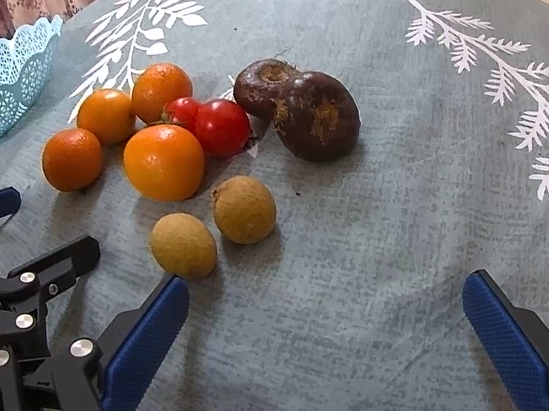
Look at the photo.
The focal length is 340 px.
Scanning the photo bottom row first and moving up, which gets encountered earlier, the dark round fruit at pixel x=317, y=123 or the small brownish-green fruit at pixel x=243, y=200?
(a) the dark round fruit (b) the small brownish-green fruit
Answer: b
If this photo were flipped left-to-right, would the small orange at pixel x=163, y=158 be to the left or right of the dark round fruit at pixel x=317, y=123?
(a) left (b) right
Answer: b
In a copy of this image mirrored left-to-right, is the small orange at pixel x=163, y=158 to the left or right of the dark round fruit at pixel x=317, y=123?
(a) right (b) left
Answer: a
